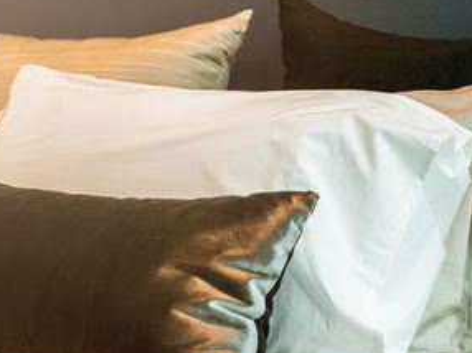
Looking through the camera, the cream pillow seen at x=268, y=150 is about 7.5 feet away.
Of the brown throw pillow seen at x=104, y=286 and the beige pillow seen at x=99, y=60, the one nearer the lens is the brown throw pillow.
